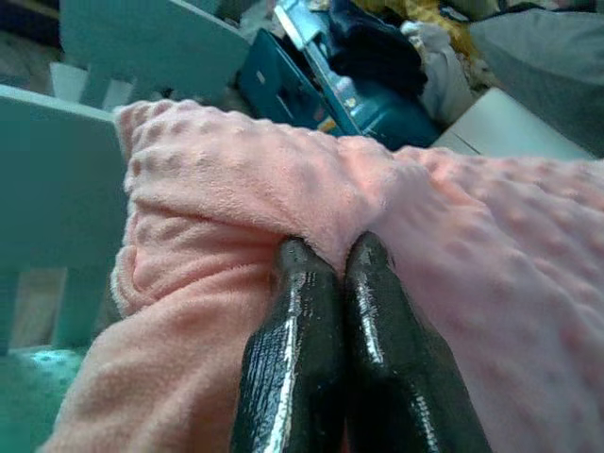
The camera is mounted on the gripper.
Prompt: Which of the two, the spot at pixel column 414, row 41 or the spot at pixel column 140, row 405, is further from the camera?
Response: The farther one is the spot at pixel column 414, row 41.

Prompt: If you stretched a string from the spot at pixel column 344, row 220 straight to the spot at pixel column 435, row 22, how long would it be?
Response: Approximately 0.978 m.

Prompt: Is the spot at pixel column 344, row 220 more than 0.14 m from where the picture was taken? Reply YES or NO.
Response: NO.

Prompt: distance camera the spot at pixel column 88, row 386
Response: The camera is 0.082 m from the spot at pixel column 88, row 386.

